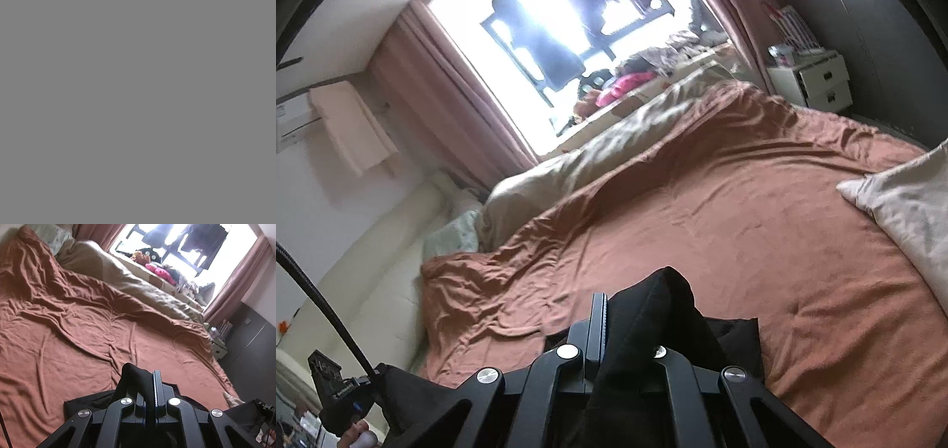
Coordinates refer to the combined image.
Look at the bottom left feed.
1. Judging by depth only, is the bed at (x=62, y=340) nearer to the viewer than the spot at pixel (x=197, y=267)? Write 1 for yes and 0 for no.
1
2. Tell me if the black garment at (x=134, y=375) is beyond 10 in from the camera. Write 1 for yes and 0 for no.
0
3. Compared with the spot at pixel (x=151, y=395), is the beige duvet at (x=130, y=281) closer to the camera? Write 1 for yes and 0 for no.
0
4. Please determine how far apart the bed at (x=62, y=340) and the black garment at (x=134, y=375) are.
The distance is about 15.5 in.
5. Depth of the spot at pixel (x=195, y=394) from the viewer?
Maybe 21.5 in.
6. Give me the depth of the spot at pixel (x=240, y=237).
53.1 in or so.
7. What distance separates the spot at pixel (x=143, y=300) from the beige duvet at (x=130, y=281)?
About 7.7 in.
